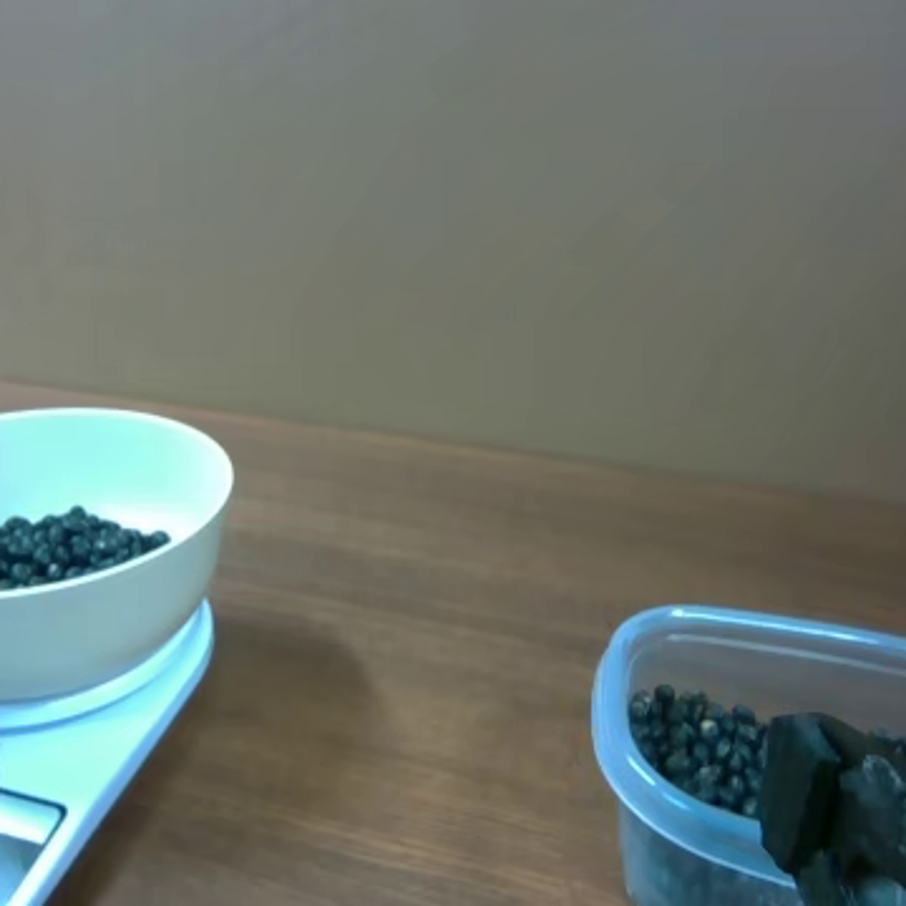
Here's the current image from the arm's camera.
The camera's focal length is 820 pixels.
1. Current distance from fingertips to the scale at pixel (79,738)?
26.5 cm.
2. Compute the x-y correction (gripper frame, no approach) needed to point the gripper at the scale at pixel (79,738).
Left 12.3 cm, then down 16.3 cm.
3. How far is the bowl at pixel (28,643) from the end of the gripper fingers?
22.9 cm.
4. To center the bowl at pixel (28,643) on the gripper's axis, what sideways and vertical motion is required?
Left 12.7 cm, then down 10.7 cm.
